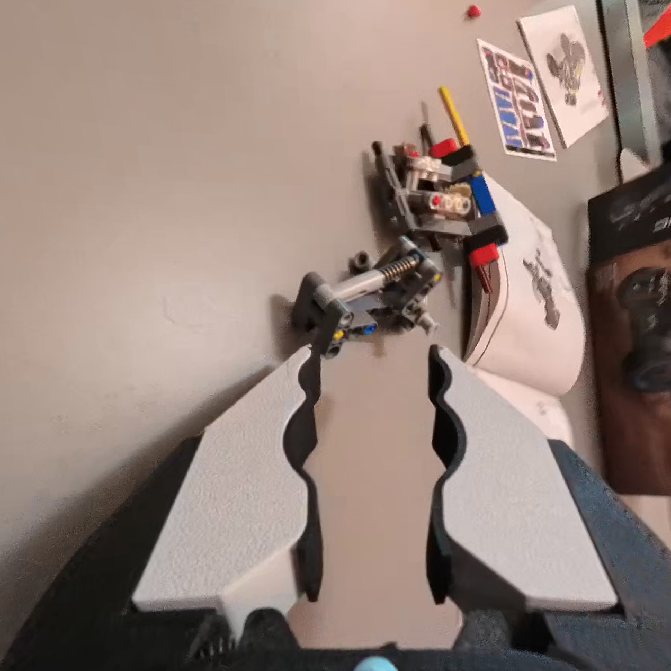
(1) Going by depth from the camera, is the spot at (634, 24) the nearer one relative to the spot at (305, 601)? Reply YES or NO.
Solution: NO
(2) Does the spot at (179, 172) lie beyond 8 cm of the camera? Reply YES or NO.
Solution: YES
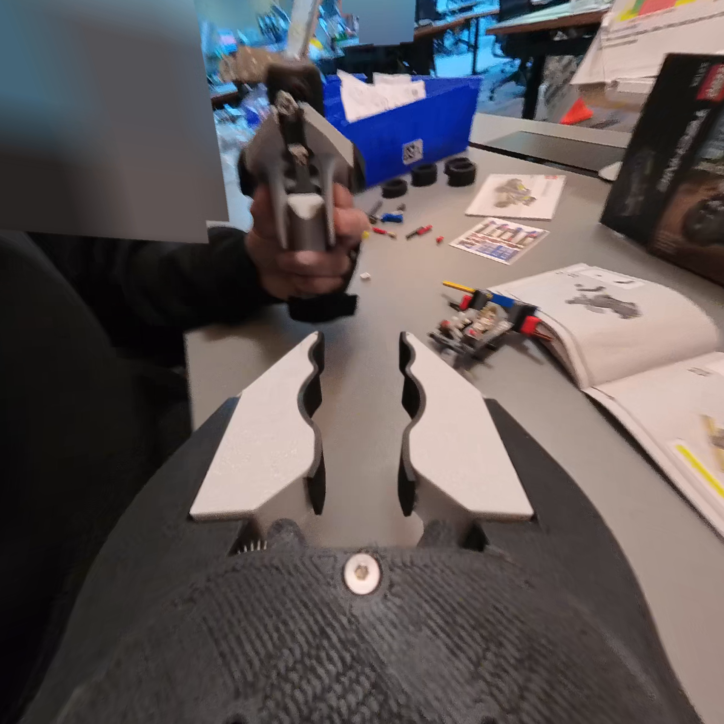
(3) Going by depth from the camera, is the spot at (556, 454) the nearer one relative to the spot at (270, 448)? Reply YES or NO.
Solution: NO
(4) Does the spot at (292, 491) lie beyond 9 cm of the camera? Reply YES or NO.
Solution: NO
